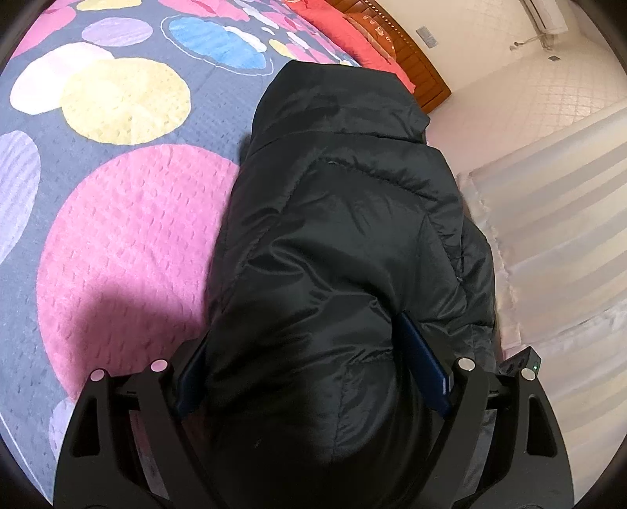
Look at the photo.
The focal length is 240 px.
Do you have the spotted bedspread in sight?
yes
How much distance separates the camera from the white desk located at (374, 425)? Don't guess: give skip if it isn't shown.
skip
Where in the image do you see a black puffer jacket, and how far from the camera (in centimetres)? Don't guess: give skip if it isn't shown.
(345, 219), 9.6 centimeters
